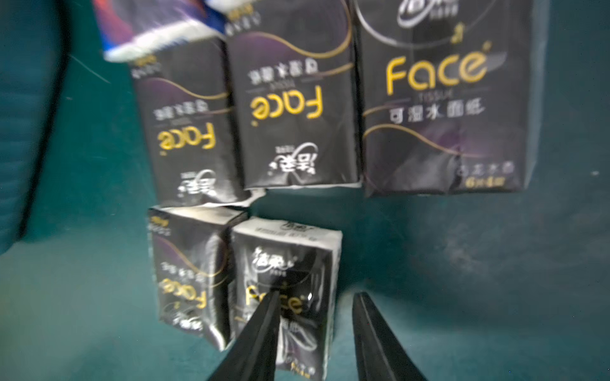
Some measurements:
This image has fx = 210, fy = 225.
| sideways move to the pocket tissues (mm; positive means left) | 9 |
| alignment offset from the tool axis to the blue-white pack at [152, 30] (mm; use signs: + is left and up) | 59, 102 |
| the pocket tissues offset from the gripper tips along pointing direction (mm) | 19 |
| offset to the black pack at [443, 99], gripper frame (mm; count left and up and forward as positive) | -40, 82, 6 |
